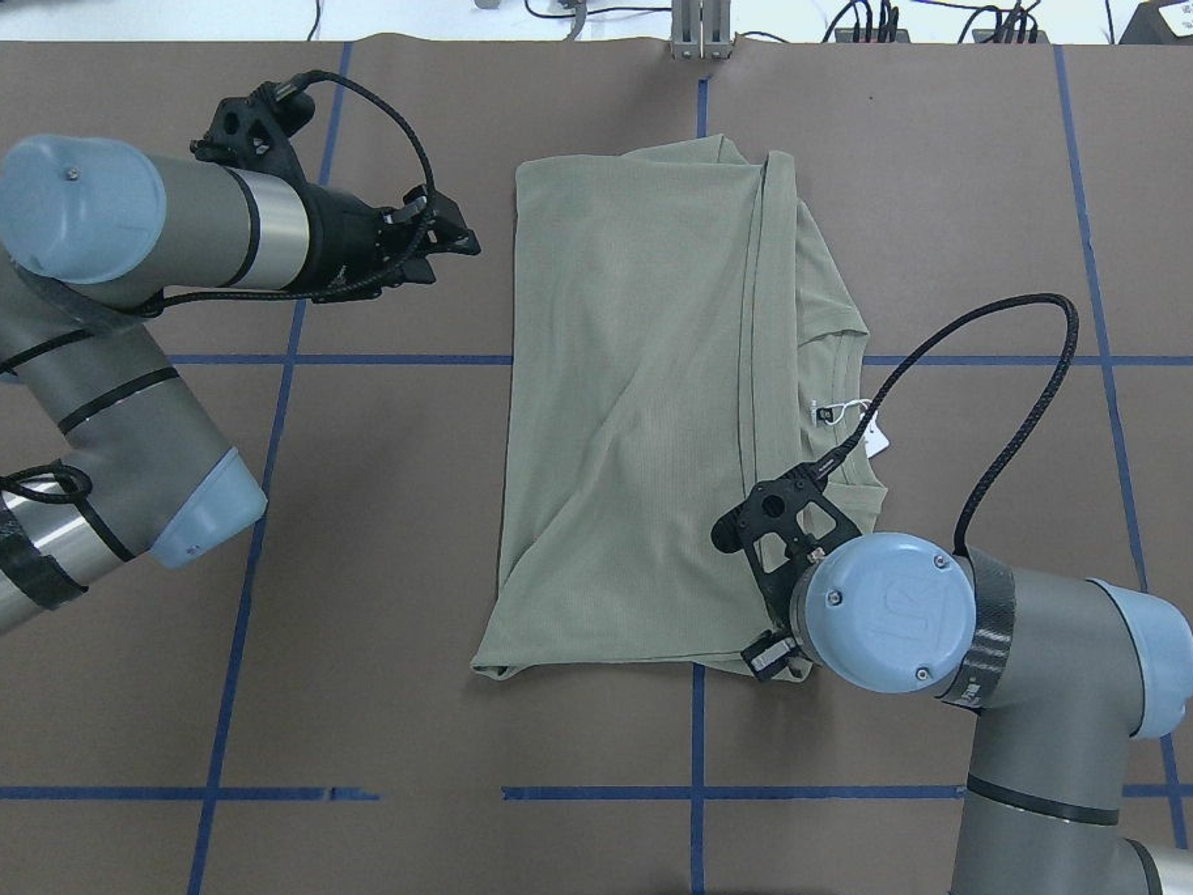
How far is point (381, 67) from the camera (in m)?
1.014
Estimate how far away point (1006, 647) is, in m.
0.451
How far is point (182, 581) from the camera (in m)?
0.819
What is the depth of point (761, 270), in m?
0.930
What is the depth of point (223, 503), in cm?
57.5
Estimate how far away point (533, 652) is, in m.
0.776
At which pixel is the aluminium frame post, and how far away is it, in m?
(699, 29), 0.992 m
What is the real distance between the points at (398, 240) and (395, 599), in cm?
32.4
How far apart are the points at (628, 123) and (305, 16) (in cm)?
52.4
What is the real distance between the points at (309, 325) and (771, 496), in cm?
55.9
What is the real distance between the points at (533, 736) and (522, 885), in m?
0.115
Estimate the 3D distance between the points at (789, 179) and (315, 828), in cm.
74.8
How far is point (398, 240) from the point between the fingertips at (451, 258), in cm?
11.0
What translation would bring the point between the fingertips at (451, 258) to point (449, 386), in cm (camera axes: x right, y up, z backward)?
-3.6, -9.8, -11.4
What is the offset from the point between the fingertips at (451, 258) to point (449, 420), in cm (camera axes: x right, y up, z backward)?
-3.1, -13.2, -9.7
